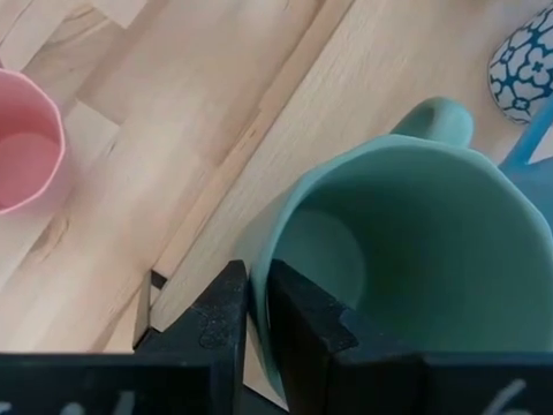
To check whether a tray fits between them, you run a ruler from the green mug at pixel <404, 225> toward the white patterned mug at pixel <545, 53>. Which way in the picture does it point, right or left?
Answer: Right
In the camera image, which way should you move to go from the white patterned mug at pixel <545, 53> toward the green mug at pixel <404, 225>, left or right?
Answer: Left
